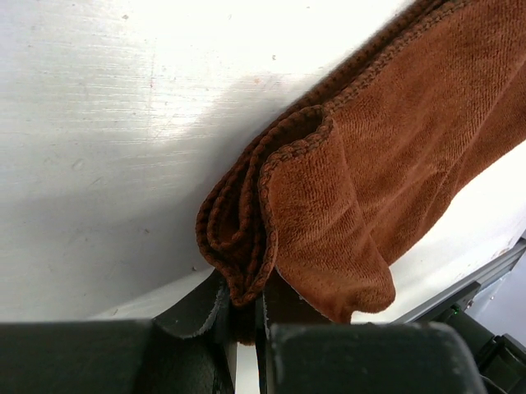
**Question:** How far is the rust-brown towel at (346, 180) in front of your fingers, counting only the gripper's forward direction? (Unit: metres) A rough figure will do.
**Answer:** roughly 0.02 metres

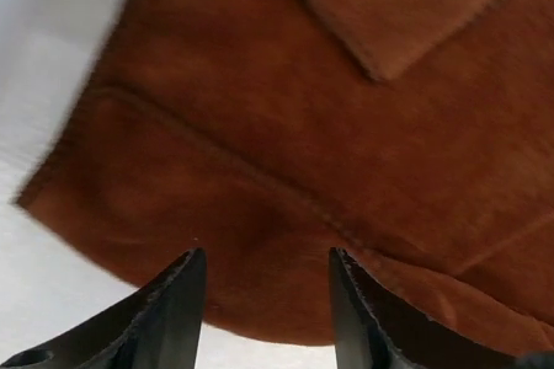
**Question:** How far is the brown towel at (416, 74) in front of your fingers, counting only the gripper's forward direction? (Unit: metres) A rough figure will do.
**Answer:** roughly 0.07 metres

